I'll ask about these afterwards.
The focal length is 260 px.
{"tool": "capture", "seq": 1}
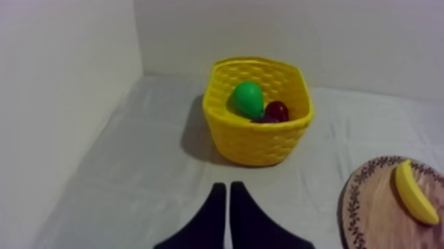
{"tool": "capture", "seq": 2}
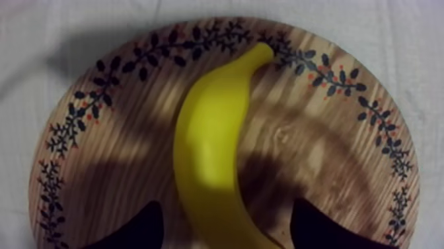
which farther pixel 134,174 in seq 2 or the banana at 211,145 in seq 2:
Pixel 134,174 in seq 2.
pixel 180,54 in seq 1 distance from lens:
0.68 metres.
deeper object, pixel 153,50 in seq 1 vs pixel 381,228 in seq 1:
Pixel 153,50 in seq 1.
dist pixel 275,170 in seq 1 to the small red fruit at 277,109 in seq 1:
0.13 metres.
